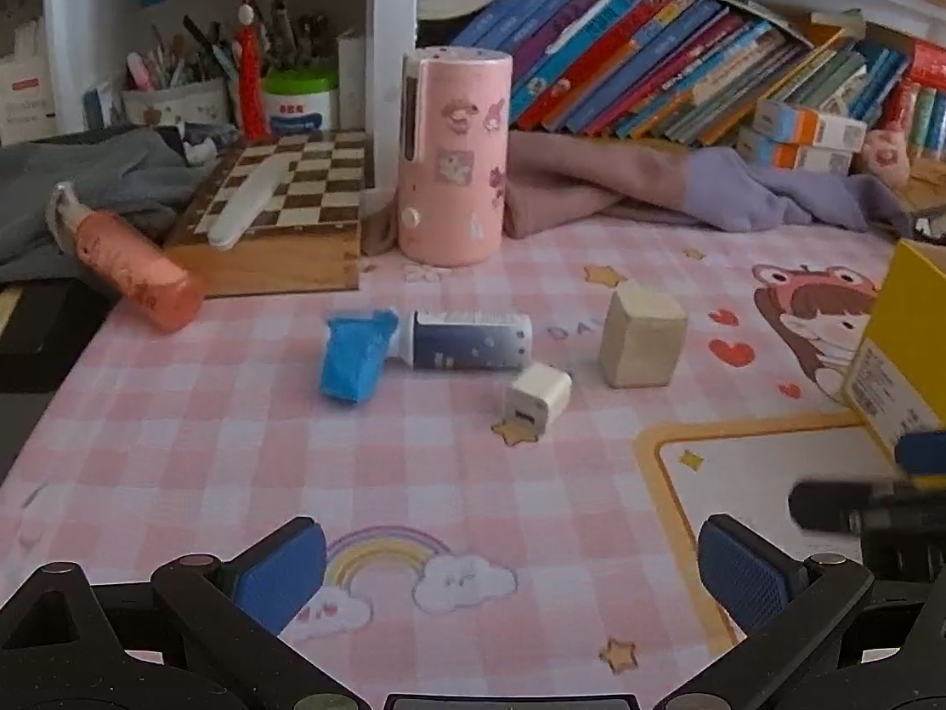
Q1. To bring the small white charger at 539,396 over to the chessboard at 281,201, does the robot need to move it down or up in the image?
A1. up

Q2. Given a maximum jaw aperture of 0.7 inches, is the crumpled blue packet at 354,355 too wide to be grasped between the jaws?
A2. yes

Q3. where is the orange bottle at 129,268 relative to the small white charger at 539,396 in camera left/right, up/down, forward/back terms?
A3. left 10.7 inches, up 3.2 inches and forward 1.5 inches

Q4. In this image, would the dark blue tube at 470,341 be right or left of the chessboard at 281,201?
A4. right

